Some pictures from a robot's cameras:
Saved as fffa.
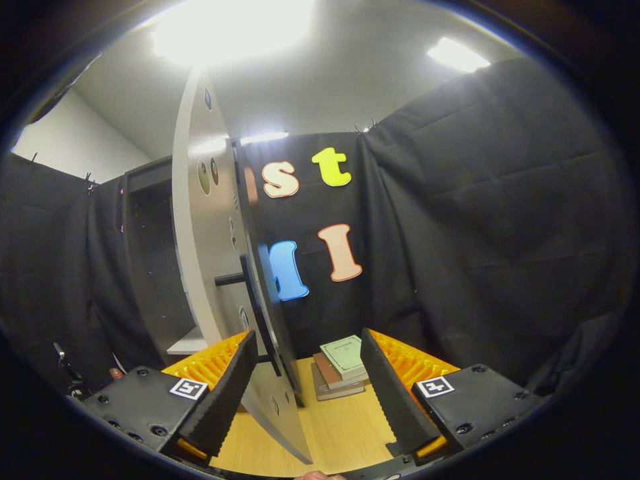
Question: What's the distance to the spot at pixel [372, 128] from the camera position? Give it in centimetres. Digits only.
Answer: 109.9

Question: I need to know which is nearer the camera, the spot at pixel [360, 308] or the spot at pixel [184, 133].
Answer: spot at pixel [184, 133]

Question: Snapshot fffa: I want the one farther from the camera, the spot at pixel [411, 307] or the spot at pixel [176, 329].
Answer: spot at pixel [411, 307]

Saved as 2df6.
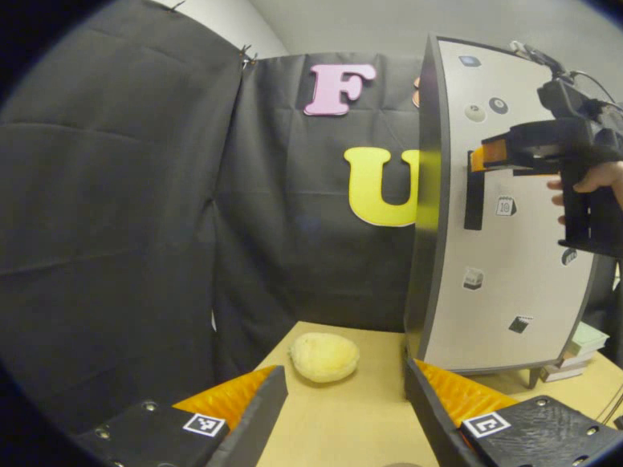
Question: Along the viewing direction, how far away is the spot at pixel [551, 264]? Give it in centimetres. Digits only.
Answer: 33.0

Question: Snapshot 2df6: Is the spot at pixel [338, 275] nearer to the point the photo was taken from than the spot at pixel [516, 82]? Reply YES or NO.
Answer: NO

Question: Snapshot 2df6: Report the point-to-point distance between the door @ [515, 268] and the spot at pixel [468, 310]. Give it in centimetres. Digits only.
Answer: 12.9

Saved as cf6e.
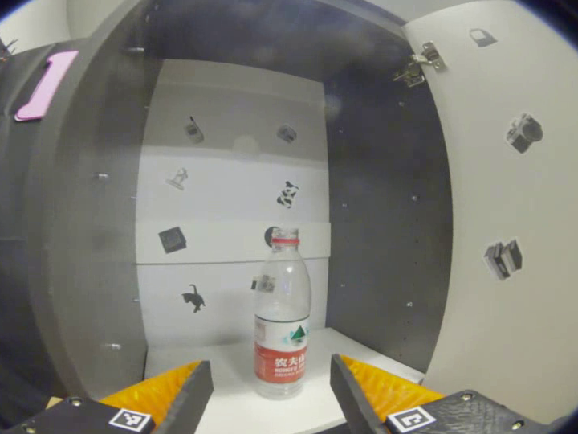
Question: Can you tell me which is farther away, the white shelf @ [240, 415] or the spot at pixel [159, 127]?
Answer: spot at pixel [159, 127]

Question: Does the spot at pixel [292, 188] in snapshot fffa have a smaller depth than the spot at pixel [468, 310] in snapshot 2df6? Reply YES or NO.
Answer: NO

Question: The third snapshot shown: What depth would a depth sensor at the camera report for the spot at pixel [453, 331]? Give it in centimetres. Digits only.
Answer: 23.5

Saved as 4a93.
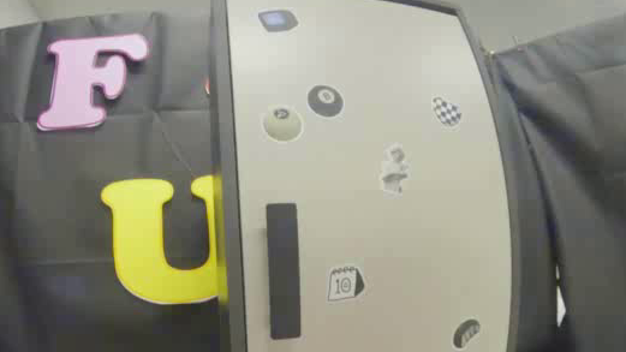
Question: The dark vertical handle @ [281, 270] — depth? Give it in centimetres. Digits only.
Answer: 38.0

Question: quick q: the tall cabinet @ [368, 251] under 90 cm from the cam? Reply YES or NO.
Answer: YES

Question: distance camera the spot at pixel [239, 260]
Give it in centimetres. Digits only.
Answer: 38.3

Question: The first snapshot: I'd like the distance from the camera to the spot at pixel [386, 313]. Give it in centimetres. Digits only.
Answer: 93.8

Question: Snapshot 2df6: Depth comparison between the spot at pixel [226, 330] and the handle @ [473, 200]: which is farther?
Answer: spot at pixel [226, 330]

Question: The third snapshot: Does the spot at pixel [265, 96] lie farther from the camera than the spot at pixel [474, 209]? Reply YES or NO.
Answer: YES

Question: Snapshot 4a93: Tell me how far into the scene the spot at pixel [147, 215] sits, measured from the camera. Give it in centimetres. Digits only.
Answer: 77.9

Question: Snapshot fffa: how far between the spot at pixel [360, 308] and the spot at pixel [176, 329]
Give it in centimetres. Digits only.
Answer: 78.3

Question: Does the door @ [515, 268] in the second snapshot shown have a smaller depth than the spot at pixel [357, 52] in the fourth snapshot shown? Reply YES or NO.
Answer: YES

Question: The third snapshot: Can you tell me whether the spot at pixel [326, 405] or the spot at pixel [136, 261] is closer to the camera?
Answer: spot at pixel [326, 405]

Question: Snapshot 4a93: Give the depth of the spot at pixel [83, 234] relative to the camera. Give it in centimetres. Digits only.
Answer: 71.8

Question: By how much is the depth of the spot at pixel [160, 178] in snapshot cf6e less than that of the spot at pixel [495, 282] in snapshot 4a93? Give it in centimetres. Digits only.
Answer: 9.0

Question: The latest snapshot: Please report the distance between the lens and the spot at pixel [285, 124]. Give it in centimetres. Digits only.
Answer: 43.5

